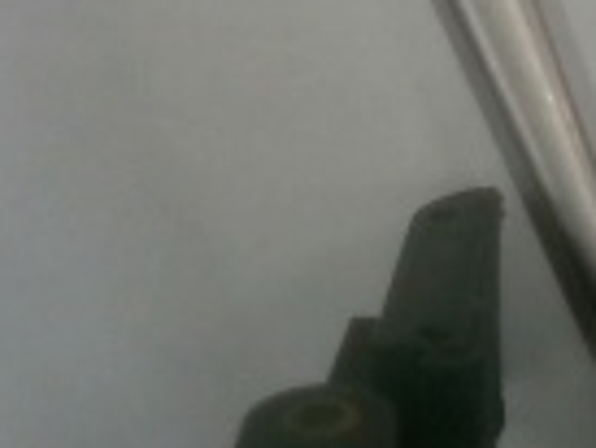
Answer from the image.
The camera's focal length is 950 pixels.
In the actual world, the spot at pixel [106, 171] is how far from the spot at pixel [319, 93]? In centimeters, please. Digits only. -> 2.7
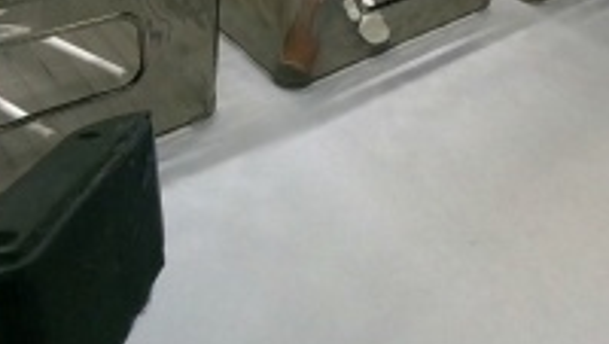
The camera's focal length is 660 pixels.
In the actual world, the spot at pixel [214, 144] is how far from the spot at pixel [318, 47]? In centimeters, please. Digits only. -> 6.2
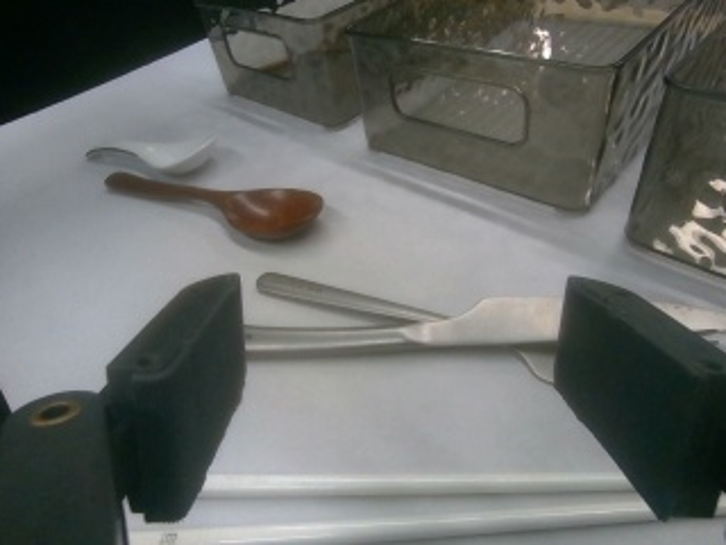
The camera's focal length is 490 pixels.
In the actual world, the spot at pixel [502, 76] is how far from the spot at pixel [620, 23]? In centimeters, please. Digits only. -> 26.5
